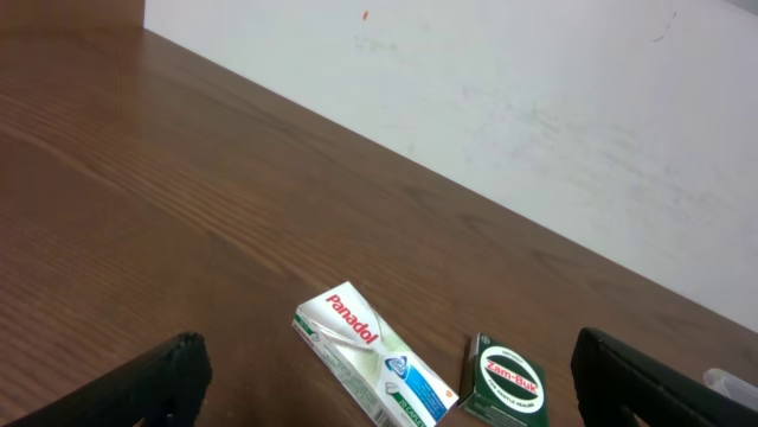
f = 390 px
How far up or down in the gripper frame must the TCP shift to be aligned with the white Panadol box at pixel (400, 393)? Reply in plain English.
In the gripper frame, the vertical correction needed to align with the white Panadol box at pixel (400, 393) is 13.9 cm down.
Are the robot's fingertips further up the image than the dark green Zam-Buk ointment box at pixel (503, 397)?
Yes.
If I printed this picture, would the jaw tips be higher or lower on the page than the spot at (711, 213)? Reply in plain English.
In the picture, the jaw tips appear lower than the spot at (711, 213).
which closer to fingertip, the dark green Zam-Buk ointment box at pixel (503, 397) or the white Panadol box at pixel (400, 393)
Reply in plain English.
Considering the dark green Zam-Buk ointment box at pixel (503, 397) and the white Panadol box at pixel (400, 393), the one nearest the gripper tips turns out to be the white Panadol box.
